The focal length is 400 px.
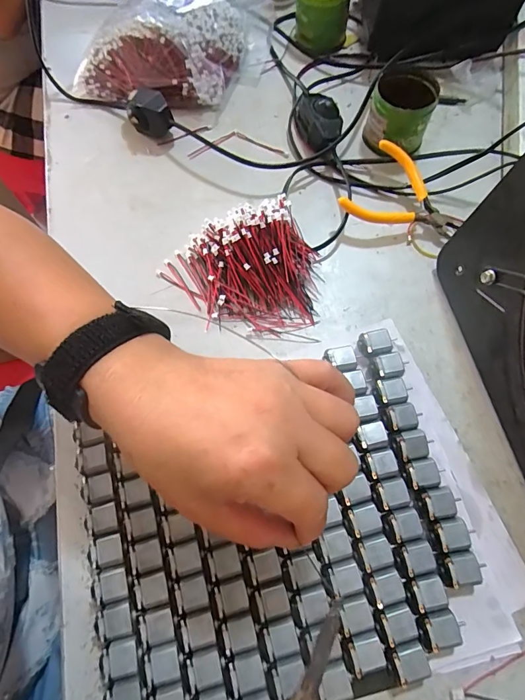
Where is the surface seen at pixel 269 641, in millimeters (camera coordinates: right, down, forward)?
(4, 170, 234)

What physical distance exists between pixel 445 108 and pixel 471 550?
1.344ft

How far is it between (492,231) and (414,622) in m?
0.26

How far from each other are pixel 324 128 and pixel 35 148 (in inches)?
23.84

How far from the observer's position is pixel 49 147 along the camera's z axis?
1.325 ft

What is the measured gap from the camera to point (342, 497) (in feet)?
0.87

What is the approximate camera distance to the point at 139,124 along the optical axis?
15.10 inches

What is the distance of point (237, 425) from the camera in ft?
0.54

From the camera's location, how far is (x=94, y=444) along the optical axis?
0.917 feet

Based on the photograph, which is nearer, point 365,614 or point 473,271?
point 365,614

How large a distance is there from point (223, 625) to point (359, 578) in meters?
0.09

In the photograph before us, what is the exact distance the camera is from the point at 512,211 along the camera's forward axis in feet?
0.85

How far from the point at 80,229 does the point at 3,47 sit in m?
0.45

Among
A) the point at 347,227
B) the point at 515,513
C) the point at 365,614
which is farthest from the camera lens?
the point at 347,227

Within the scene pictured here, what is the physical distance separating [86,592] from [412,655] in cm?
20.4

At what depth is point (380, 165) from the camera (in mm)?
379

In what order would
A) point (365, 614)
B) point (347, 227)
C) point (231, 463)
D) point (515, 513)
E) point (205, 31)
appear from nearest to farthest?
point (231, 463), point (365, 614), point (515, 513), point (347, 227), point (205, 31)

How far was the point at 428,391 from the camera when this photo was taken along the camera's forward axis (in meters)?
0.30

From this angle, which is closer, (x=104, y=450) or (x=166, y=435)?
(x=166, y=435)

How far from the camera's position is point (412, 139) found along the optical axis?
371 mm

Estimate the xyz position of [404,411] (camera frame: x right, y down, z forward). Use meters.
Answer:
(0.100, 0.043, 0.284)

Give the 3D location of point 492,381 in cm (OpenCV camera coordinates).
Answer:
(16.8, 2.3, 29.3)
